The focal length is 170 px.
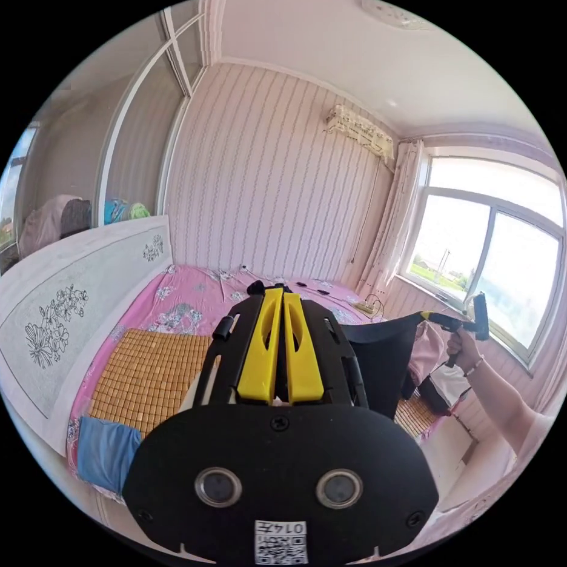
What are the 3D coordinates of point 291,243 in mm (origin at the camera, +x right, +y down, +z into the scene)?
(100, -494, 2094)

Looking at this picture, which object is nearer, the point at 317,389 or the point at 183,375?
the point at 317,389

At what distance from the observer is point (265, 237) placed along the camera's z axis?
6.515ft

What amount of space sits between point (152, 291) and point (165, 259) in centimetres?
53.6

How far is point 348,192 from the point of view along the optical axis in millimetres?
1990

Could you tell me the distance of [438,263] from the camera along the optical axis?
5.368ft

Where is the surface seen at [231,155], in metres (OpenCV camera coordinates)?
(-0.581, -1.403, 1.527)

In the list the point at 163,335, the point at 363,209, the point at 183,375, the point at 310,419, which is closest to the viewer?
the point at 310,419

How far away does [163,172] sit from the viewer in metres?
1.339

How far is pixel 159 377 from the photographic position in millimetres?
578

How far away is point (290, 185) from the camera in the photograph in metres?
1.812

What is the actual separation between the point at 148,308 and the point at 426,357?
6.002 feet

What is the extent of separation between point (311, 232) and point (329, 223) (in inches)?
10.98

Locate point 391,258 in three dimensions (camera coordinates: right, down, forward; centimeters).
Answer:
(150.2, -35.4, 209.4)

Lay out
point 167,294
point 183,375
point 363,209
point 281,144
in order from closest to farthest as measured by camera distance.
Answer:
1. point 183,375
2. point 167,294
3. point 281,144
4. point 363,209

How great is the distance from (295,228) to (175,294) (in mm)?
1503

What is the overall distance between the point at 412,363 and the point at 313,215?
6.123 ft

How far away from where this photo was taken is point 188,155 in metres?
1.391

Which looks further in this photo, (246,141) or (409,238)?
(409,238)

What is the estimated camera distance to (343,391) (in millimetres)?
58

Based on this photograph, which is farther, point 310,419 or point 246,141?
point 246,141

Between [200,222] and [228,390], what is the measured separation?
203.9 centimetres

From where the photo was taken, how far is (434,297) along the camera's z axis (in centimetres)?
152.6
